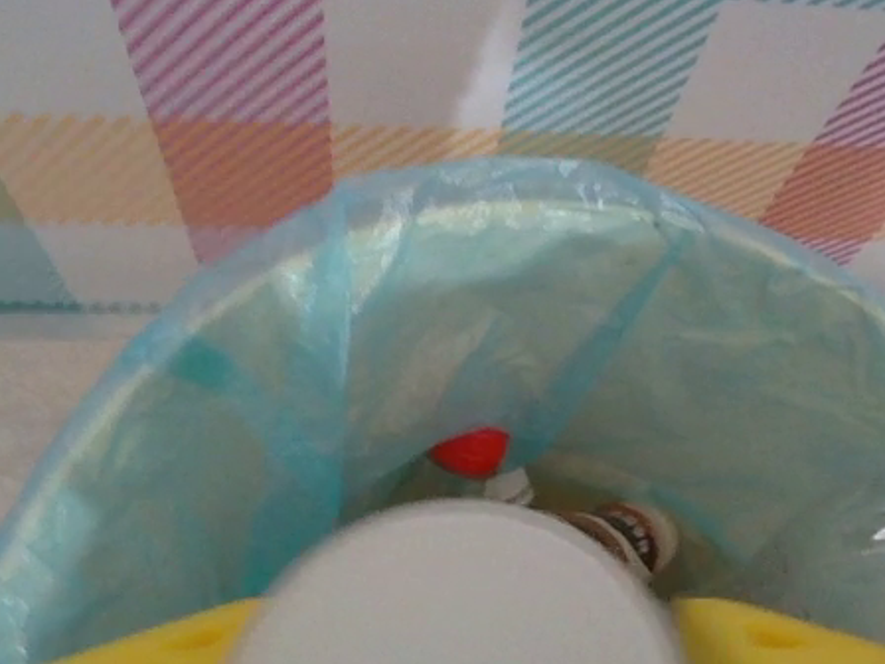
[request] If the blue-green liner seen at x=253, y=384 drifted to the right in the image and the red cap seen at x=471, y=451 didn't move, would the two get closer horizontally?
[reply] yes
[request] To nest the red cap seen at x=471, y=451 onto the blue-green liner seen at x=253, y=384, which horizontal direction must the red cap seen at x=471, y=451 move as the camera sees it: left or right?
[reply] left
